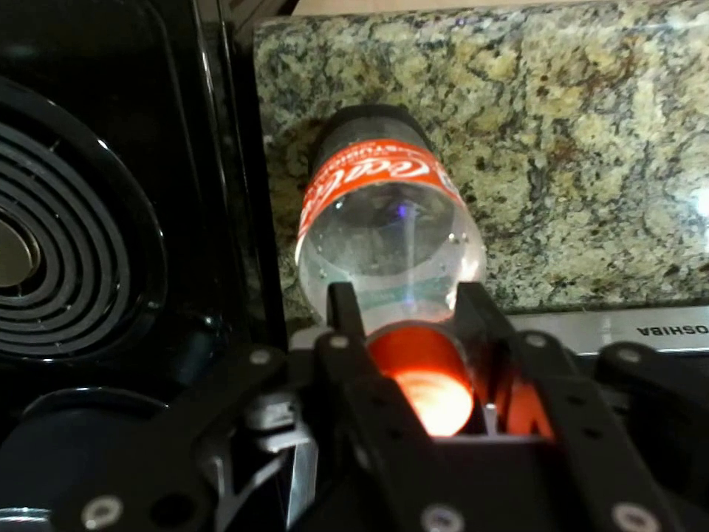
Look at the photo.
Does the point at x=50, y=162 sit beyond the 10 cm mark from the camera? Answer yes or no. yes
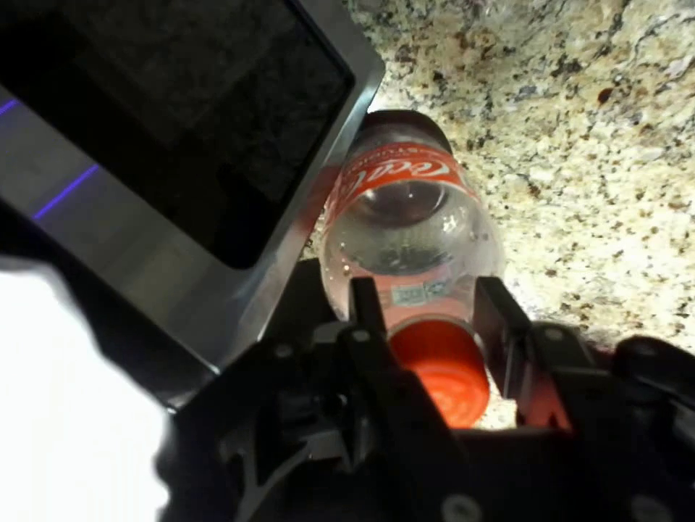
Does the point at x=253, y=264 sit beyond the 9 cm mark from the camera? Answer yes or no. yes
